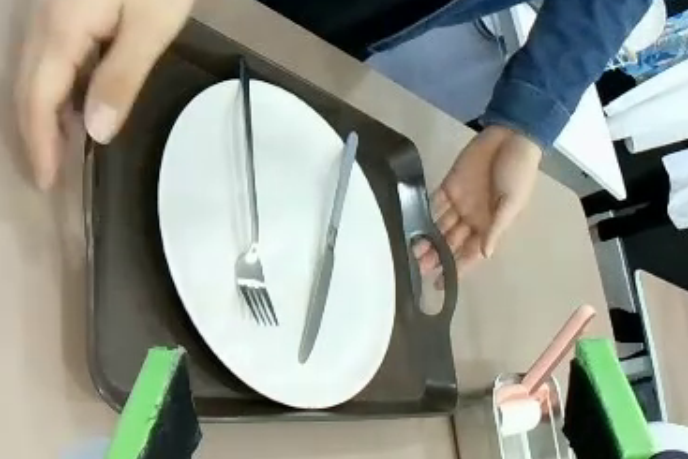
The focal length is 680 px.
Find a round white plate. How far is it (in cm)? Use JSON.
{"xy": [199, 190], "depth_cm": 44.9}
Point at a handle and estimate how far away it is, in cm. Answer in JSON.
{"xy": [246, 98], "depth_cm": 50.7}
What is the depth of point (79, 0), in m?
0.333
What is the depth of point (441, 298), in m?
0.705
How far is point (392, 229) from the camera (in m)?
0.660
